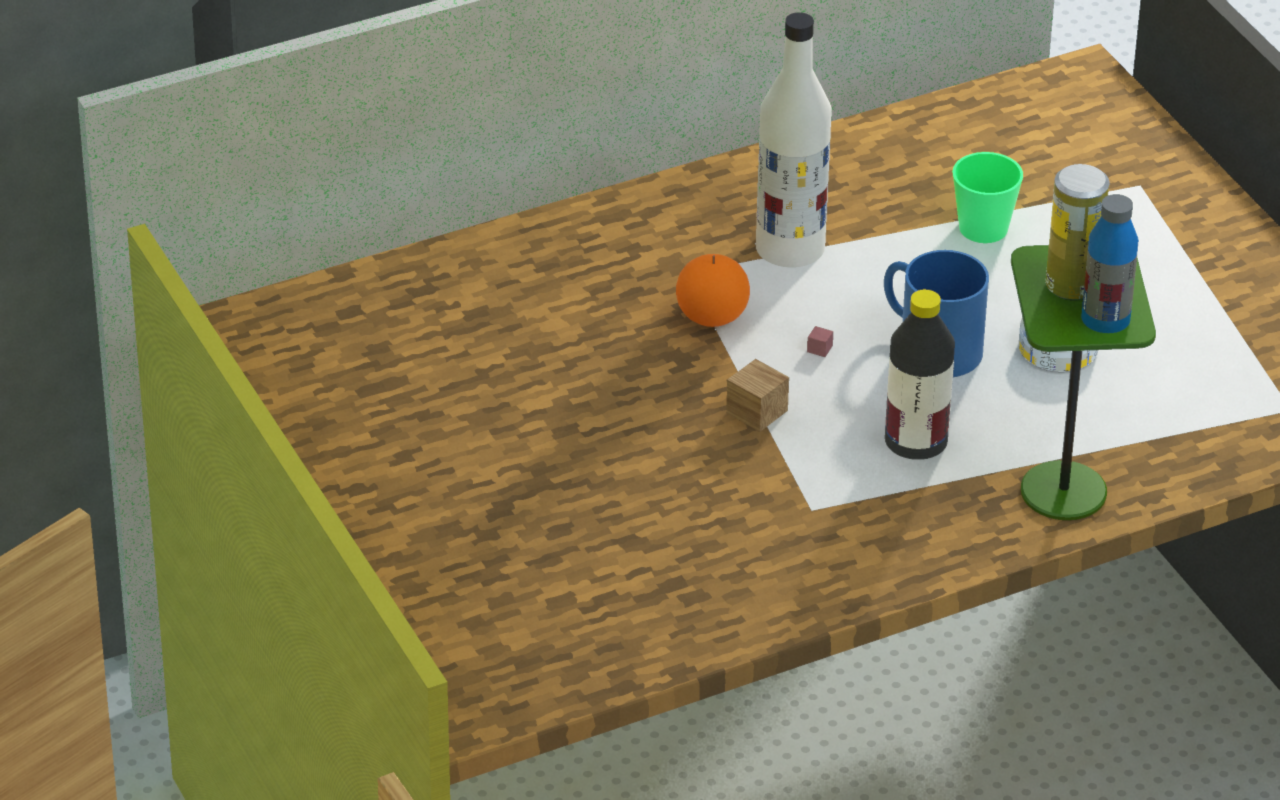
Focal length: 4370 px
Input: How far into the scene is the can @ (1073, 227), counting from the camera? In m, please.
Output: 4.24
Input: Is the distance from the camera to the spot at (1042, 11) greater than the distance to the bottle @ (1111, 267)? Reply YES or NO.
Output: YES
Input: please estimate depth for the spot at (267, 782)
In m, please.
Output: 4.73
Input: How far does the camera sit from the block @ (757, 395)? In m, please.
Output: 4.53
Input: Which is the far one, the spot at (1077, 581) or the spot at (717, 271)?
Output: spot at (1077, 581)
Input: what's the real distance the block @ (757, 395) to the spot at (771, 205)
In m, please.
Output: 0.28
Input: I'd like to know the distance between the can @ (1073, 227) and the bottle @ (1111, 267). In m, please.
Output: 0.06
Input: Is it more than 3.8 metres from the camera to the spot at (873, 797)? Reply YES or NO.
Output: YES
